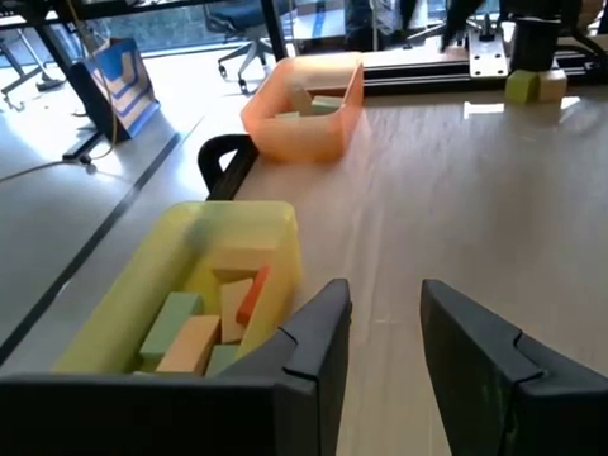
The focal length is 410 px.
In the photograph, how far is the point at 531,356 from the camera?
0.062m

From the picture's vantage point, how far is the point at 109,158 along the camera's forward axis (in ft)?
8.305

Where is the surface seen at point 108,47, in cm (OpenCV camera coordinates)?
(-115.0, -106.8, 252.2)

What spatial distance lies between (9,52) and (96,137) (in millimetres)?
1631

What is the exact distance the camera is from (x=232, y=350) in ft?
1.049

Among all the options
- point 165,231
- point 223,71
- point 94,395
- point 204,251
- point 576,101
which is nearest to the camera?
point 94,395

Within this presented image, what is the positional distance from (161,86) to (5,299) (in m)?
1.986

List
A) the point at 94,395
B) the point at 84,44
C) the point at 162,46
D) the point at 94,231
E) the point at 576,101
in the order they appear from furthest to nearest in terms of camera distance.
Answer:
the point at 162,46
the point at 84,44
the point at 94,231
the point at 576,101
the point at 94,395

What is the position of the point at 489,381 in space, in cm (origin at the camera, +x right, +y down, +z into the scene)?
(3.0, 2.4, 6.2)

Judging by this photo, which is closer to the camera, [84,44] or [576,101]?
[576,101]

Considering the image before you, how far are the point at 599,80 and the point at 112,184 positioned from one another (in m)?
2.292

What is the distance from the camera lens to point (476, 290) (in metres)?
0.329

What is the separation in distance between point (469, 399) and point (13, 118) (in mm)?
4028

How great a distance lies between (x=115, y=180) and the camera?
233.3 centimetres

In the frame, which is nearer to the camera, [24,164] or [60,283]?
[60,283]

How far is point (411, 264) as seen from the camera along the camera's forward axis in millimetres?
365

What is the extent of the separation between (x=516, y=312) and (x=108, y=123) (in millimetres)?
2754

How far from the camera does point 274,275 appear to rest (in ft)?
1.042

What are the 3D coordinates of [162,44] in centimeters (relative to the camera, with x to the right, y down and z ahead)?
(-112.1, -146.4, 338.1)

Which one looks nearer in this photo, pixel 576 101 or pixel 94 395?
pixel 94 395

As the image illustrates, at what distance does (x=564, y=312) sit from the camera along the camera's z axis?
0.975 feet

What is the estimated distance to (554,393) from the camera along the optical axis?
49 mm

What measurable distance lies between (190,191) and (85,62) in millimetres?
1019
